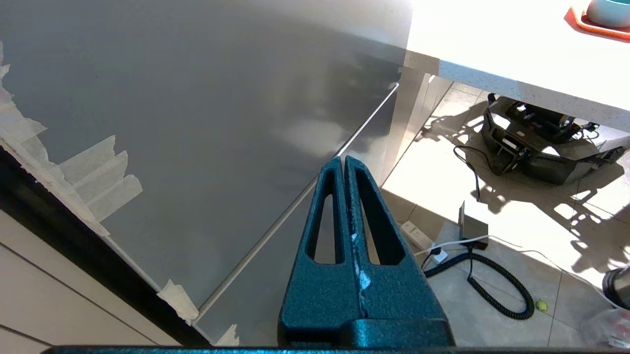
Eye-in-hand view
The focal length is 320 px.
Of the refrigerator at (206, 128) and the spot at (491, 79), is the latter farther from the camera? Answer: Yes.
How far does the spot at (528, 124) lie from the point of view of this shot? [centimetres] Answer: 152.3 cm.
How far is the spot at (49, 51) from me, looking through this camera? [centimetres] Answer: 16.4 cm.
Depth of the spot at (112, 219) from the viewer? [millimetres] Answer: 242 mm.
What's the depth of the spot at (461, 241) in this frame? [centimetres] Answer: 129.1 cm.
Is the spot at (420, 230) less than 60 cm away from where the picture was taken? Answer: No.
